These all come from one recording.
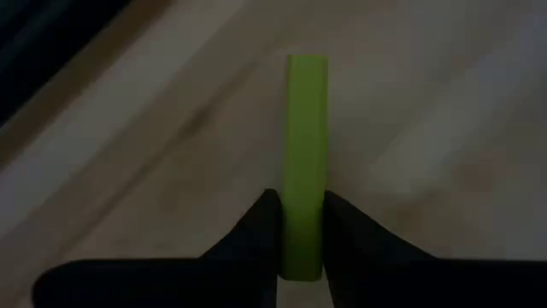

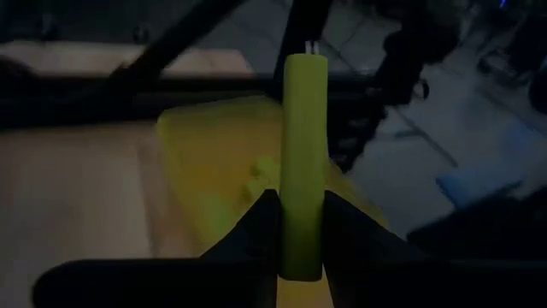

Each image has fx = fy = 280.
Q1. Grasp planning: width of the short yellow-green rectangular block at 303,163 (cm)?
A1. 1.6

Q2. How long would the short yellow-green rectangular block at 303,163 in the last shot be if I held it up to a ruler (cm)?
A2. 7.5

